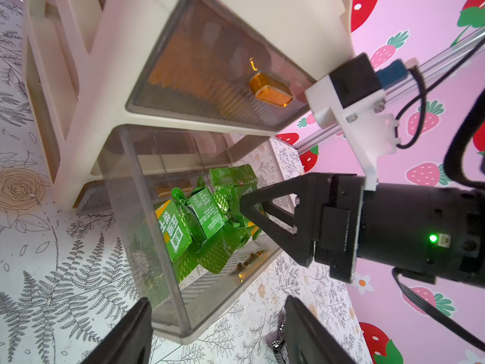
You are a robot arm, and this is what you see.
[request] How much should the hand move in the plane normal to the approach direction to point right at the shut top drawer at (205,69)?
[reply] 0.8 centimeters to the left and 9.2 centimeters up
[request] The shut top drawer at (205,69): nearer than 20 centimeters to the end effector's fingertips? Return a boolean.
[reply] True
